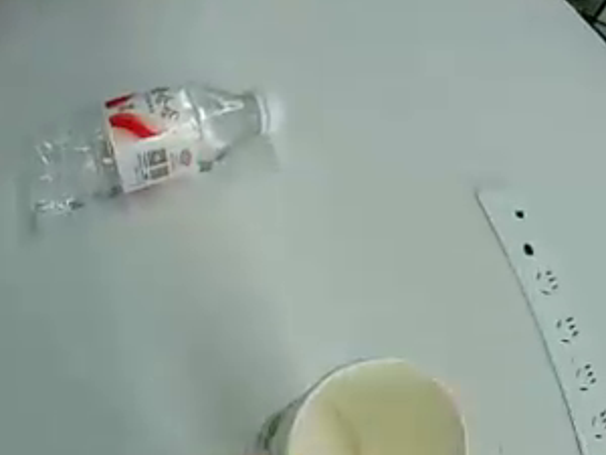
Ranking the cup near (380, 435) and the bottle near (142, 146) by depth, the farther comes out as the bottle.
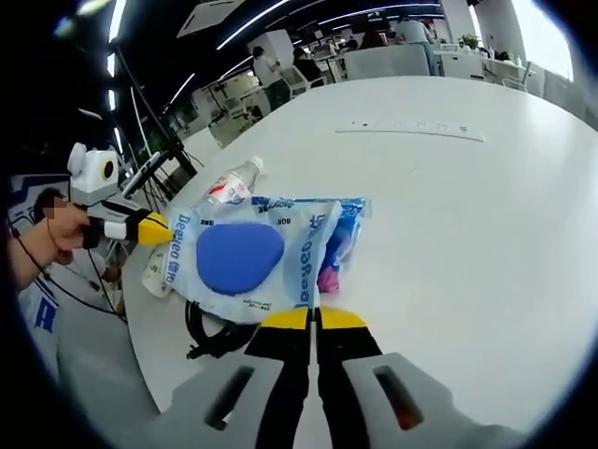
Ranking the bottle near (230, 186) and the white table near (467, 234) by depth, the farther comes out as the bottle.
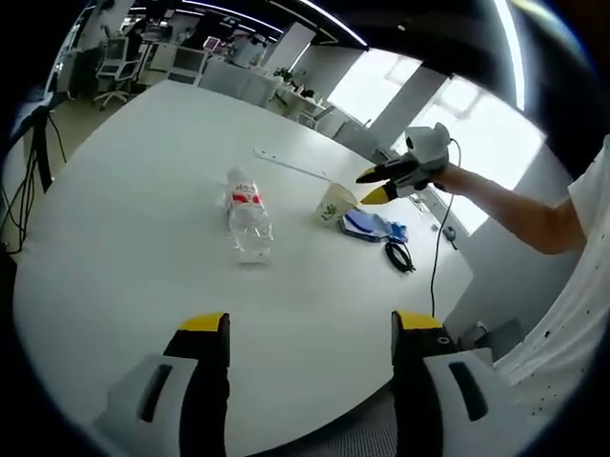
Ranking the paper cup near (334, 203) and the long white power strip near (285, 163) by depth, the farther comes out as the long white power strip.
